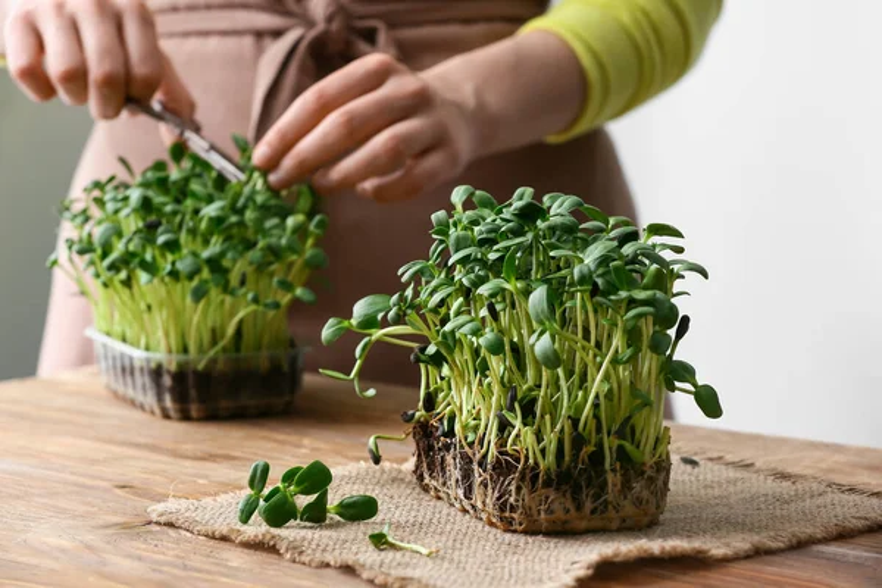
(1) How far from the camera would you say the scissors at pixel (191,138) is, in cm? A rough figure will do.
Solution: About 100 centimetres
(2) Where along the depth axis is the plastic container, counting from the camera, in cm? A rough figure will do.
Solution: About 96 centimetres
